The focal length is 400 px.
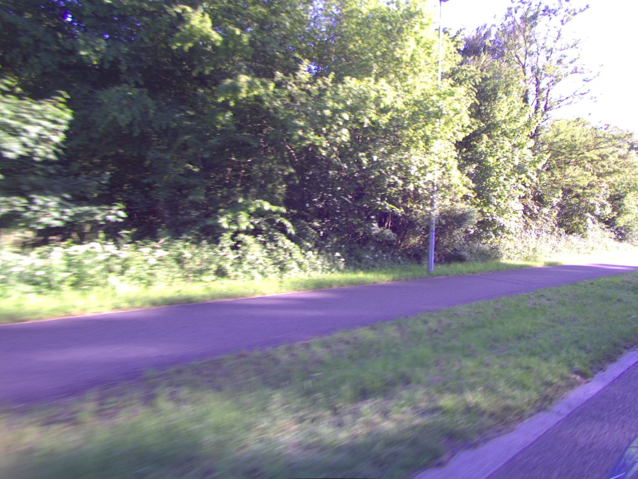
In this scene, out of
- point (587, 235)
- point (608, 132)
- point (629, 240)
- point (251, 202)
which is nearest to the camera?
point (251, 202)

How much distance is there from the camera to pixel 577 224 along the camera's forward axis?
90.1 feet

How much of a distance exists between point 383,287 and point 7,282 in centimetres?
728

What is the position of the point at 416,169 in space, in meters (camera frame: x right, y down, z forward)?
(2.75, -1.90, 10.97)

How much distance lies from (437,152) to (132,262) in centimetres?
918

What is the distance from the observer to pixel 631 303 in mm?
8481

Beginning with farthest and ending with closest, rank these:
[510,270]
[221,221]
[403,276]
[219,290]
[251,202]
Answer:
1. [510,270]
2. [403,276]
3. [251,202]
4. [221,221]
5. [219,290]

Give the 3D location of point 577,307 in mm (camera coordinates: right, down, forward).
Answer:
(5319, 1348, 7971)

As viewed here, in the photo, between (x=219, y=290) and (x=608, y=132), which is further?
(x=608, y=132)

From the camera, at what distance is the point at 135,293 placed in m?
7.38

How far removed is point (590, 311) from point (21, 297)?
10307mm

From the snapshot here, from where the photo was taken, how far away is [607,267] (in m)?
17.1

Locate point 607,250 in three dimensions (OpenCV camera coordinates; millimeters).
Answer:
(18843, 688, 25146)

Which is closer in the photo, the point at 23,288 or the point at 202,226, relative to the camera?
the point at 23,288

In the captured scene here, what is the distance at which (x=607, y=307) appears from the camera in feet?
26.6

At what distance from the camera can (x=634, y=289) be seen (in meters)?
10.9

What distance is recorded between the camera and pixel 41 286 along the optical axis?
703 cm

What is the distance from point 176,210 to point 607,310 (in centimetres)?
980

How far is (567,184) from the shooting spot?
26.9 meters

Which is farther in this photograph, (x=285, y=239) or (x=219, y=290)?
(x=285, y=239)

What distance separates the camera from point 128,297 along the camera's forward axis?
7140 mm

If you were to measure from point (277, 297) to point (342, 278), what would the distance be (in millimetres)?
2415

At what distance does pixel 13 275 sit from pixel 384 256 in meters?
9.84
